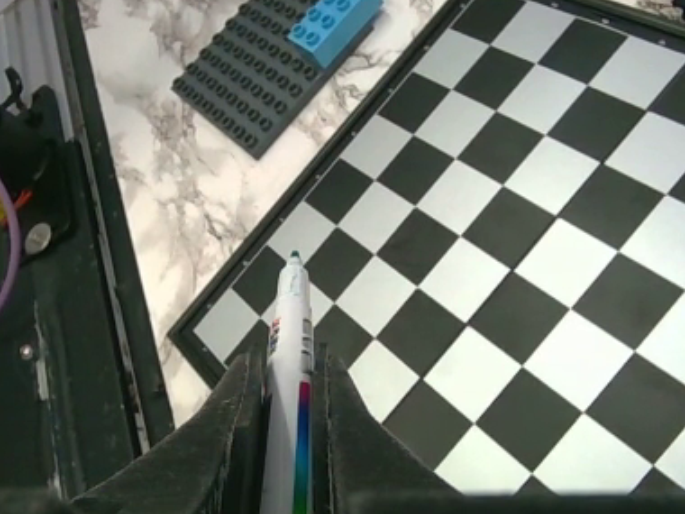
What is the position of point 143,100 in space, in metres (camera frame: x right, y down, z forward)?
(-0.173, -0.135, 0.611)

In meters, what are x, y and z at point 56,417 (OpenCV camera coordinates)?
(-0.204, 0.115, 0.495)

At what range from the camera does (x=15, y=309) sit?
56.7 centimetres

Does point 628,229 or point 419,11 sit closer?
point 628,229

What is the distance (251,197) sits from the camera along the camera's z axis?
0.50 meters

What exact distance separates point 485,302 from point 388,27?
0.24 meters

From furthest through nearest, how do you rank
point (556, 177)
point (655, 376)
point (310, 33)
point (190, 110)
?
point (190, 110), point (310, 33), point (556, 177), point (655, 376)

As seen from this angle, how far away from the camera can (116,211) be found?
0.57 meters

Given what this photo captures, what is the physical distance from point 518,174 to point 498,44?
0.308 ft

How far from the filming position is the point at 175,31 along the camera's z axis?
632 mm

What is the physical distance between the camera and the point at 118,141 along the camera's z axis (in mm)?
603

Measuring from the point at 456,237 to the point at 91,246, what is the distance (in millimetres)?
318

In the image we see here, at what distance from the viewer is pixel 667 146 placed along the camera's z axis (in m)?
0.35

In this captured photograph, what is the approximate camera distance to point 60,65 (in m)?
0.70

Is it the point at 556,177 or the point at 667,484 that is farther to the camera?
the point at 556,177

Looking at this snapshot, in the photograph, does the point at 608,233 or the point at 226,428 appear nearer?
the point at 226,428

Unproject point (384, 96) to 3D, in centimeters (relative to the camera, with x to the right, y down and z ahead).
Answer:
(2.6, -10.1, 45.3)

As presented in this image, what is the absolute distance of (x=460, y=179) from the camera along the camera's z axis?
399 millimetres

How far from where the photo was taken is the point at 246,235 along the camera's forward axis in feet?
1.60

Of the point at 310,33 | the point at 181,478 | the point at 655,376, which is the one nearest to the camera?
the point at 181,478

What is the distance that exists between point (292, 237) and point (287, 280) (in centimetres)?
25.5

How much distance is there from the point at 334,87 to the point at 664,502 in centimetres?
48.9

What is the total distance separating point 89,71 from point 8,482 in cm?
38.7
